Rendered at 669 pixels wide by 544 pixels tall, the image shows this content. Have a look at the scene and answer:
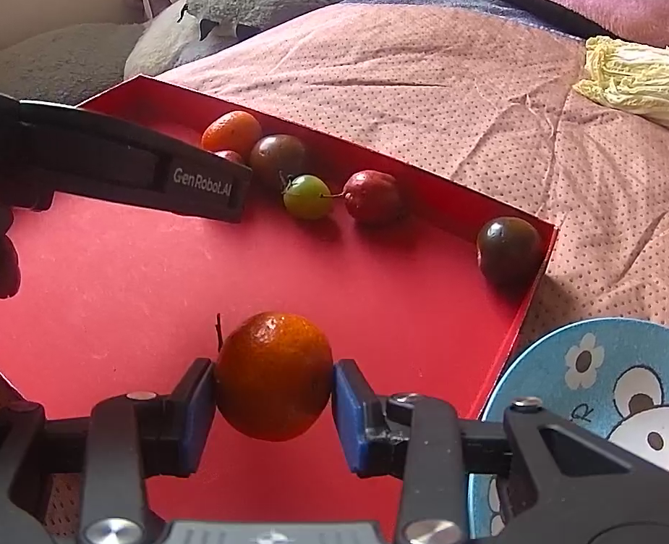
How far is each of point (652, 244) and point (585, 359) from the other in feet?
0.453

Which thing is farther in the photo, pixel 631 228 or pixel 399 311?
pixel 631 228

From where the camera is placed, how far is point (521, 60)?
1.623 ft

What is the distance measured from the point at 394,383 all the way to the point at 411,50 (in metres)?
0.361

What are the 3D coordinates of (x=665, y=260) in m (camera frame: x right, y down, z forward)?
(0.222, -0.005, 0.313)

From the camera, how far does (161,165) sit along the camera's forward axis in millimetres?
139

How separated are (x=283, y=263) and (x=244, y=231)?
0.035 meters

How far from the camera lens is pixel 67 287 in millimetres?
275

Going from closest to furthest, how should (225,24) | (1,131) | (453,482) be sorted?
(453,482) < (1,131) < (225,24)

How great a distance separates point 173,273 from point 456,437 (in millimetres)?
231

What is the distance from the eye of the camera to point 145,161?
0.442ft

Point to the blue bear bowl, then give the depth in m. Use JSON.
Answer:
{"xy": [637, 363], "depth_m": 0.247}

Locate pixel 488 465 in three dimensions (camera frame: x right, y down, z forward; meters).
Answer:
(0.029, 0.036, 0.094)

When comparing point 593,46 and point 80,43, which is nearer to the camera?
point 593,46

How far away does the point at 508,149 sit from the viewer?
0.387 metres

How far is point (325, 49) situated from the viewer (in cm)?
48.1

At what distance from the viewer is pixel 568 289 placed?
0.955ft

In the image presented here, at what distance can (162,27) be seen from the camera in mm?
943
